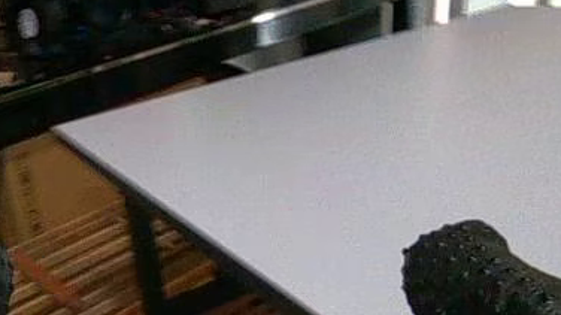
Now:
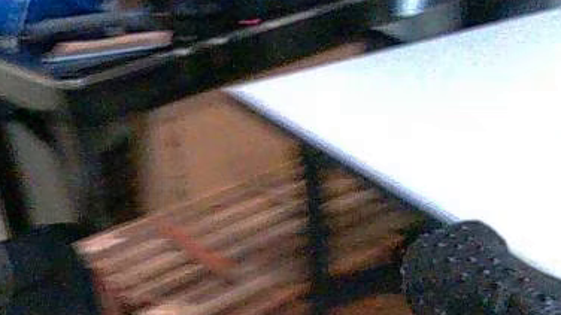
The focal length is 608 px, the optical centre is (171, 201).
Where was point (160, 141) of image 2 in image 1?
[16, 177]
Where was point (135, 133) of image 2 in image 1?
out of view
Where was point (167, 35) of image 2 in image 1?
[14, 75]
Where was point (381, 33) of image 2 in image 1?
[229, 66]
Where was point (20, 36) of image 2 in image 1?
out of view
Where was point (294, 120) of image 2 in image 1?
[108, 154]
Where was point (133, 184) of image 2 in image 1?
out of view
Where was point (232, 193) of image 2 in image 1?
[85, 224]
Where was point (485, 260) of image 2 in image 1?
on the gripper
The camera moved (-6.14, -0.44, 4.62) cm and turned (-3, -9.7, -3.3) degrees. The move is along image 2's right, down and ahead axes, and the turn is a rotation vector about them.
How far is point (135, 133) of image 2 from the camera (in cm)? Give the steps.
Same point in image 1: out of view, so can't triangulate
Estimated depth ≈ 85.5 cm
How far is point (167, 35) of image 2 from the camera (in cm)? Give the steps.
Same point in image 1: (14, 75)
Lens distortion: small
With the camera's turn undone = (14, 75) rotated by (3, 9.7, 3.3) degrees = (127, 40)
Shift in x = 127 - 167 = -40 px
Pixels from centre = 127 - 171 = -44 px
Depth = (focal length * move right - pixels from centre * move ahead) / shift = (608 * (-6.14) - (-44) * 4.62) / (-40) = (-3733.12 - (-203.28)) / (-40) = -3529.84 / (-40) = 88.2 cm
